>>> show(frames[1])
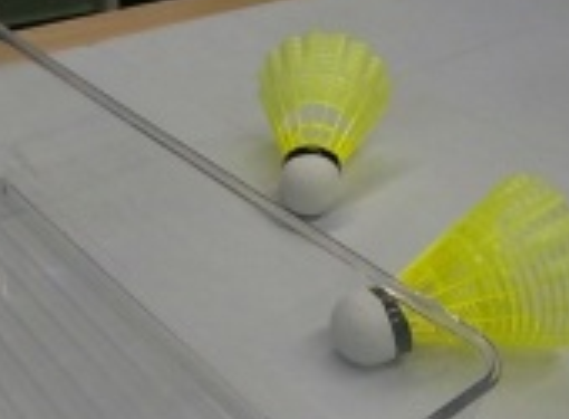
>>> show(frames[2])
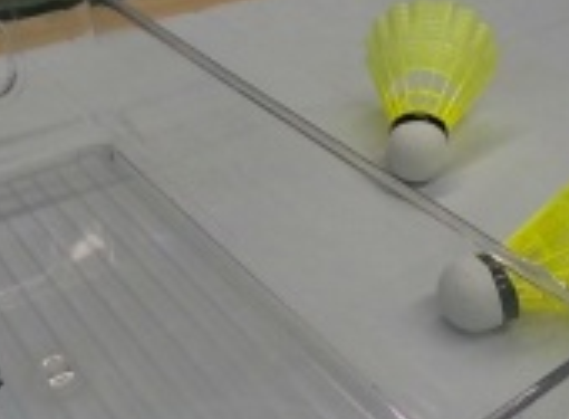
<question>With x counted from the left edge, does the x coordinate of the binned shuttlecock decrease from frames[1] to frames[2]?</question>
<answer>No</answer>
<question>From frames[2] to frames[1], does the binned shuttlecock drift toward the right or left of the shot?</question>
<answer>Left</answer>
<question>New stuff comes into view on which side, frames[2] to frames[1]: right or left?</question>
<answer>Right</answer>
